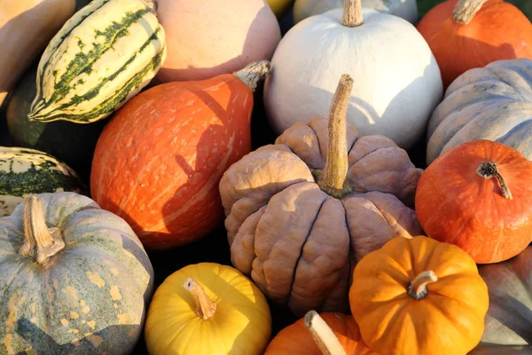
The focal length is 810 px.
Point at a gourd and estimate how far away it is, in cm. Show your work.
Pixel: (316, 207)
Edges: (255, 283), (376, 136)
Span in the image = √((376 − 255)² + (283 − 136)²) = 190 px
Physical span ≈ 17.0 cm
Distance = focal length × physical span ÷ span in the image = 810 × 17.0 ÷ 190 = 72.5 cm
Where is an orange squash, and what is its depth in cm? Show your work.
Pixel: (174, 154)
Edges: (124, 218), (264, 60)
Span in the image = √((264 − 124)² + (218 − 60)²) = 211 px
Physical span ≈ 20.9 cm
Distance = focal length × physical span ÷ span in the image = 810 × 20.9 ÷ 211 = 80.2 cm
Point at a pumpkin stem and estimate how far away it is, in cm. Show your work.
Pixel: (337, 142)
Edges: (332, 195), (344, 74)
Span in the image = √((344 − 332)² + (195 − 74)²) = 122 px
Physical span ≈ 10.7 cm
Distance = focal length × physical span ÷ span in the image = 810 × 10.7 ÷ 122 = 71.0 cm
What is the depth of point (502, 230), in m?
0.641
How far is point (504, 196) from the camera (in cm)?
63.7
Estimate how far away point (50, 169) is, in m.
0.842
